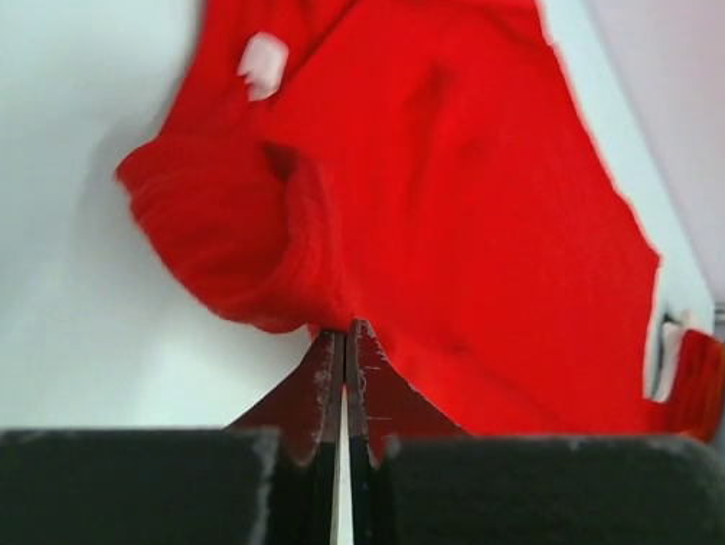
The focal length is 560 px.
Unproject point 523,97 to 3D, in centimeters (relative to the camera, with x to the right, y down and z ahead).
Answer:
(12.2, -13.2, 42.5)

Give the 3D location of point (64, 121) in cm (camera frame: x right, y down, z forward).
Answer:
(-10.3, -5.2, 19.1)

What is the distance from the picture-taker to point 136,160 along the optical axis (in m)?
0.195

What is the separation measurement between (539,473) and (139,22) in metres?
0.230

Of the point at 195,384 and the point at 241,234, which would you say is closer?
the point at 241,234

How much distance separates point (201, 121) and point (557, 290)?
1.101 ft

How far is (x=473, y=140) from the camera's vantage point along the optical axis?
1.220 ft

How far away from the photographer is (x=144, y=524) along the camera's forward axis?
0.103 ft

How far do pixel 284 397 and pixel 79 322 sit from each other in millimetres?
131

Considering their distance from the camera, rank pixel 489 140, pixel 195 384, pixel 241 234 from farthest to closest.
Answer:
pixel 489 140 → pixel 195 384 → pixel 241 234

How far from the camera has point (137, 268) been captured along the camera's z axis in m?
0.209

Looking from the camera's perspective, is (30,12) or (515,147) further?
(515,147)

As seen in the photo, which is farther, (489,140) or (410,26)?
(489,140)

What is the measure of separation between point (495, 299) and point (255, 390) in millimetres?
204

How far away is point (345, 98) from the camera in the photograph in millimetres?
286

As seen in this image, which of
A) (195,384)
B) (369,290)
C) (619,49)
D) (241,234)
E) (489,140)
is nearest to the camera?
(241,234)

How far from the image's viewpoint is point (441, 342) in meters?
0.341

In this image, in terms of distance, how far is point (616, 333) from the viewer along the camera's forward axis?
55.3cm

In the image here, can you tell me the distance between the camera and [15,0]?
0.594 ft

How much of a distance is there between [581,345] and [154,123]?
0.409m

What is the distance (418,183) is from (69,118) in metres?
0.193

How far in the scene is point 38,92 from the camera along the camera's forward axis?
18.5 centimetres

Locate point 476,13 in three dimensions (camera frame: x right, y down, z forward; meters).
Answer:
(0.076, -0.174, 0.376)
